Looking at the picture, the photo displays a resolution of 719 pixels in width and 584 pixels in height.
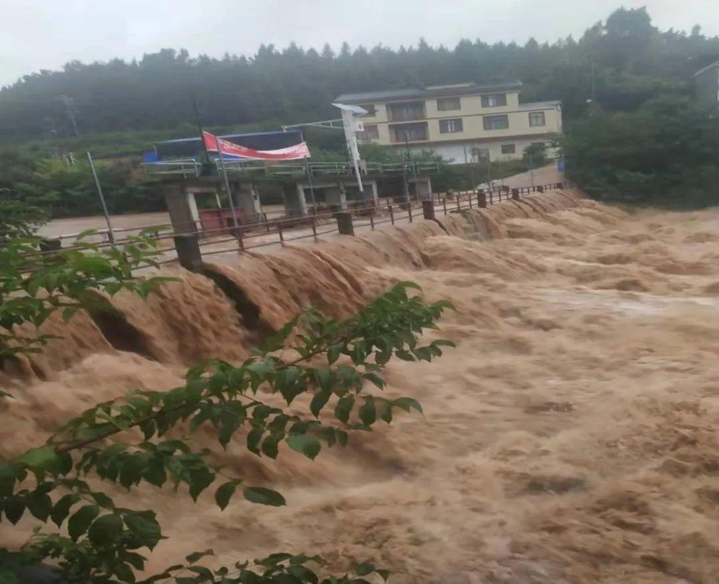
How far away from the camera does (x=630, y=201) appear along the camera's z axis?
31.0 meters

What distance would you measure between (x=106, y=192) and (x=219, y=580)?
16.0 meters

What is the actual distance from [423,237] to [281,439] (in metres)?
12.6

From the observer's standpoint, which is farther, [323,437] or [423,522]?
[423,522]

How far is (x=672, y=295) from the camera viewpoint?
10492 mm

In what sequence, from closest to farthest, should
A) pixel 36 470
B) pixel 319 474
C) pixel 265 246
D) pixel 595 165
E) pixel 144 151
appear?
pixel 36 470 → pixel 319 474 → pixel 265 246 → pixel 144 151 → pixel 595 165

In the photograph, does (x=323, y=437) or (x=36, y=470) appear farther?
(x=323, y=437)

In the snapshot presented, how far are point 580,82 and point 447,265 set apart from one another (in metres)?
39.2

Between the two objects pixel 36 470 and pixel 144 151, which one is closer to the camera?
pixel 36 470

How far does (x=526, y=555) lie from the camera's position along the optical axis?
11.6ft

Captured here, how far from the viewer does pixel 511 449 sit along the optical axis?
504 cm

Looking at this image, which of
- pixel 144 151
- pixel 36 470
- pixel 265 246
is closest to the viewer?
pixel 36 470

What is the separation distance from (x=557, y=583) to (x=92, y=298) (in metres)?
3.13

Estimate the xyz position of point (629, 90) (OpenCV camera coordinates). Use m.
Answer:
(19.97, -14.89, 40.69)

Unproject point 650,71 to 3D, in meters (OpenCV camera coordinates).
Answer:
(26.29, -19.97, 49.78)

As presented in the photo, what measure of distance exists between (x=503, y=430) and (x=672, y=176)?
101ft

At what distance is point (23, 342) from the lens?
1.73 meters

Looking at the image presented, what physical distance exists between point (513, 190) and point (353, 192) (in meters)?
7.75

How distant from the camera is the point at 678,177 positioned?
30500mm

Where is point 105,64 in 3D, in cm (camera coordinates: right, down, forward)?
(-647, -580, 1402)

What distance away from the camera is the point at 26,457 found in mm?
1010

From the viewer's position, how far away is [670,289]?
36.2 ft

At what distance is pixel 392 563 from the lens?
355 cm
